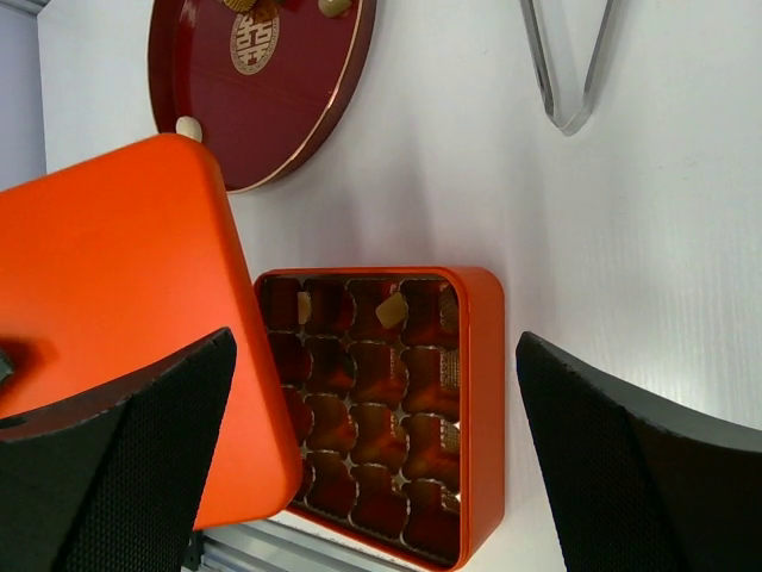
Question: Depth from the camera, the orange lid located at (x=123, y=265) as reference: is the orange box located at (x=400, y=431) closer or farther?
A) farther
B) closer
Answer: A

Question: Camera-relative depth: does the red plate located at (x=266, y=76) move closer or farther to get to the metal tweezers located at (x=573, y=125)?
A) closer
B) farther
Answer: A

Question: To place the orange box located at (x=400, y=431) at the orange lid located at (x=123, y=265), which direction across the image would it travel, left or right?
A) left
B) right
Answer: A

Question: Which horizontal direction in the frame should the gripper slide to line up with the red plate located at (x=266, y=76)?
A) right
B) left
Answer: B

